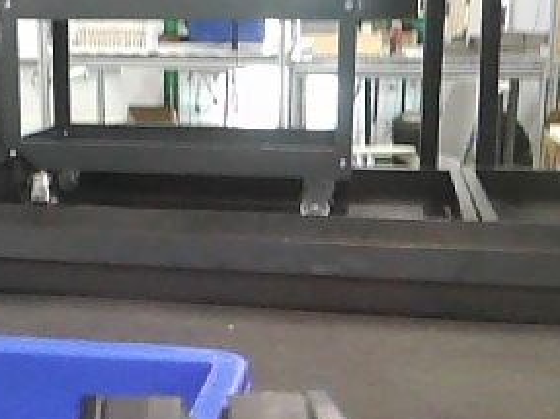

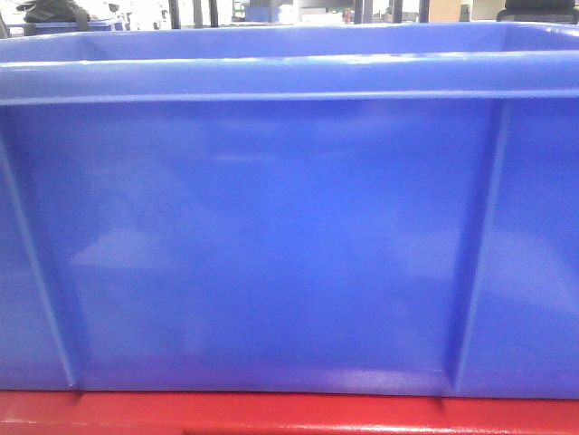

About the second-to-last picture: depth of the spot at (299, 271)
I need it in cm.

109.2

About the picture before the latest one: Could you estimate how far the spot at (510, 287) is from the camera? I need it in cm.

107.3

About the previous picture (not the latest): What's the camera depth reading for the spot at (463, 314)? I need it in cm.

108.8

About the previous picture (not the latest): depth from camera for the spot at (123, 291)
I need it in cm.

112.0

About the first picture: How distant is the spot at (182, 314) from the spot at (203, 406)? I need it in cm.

61.5

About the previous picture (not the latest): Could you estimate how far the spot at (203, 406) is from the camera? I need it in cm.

46.2

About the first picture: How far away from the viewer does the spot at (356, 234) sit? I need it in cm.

112.6

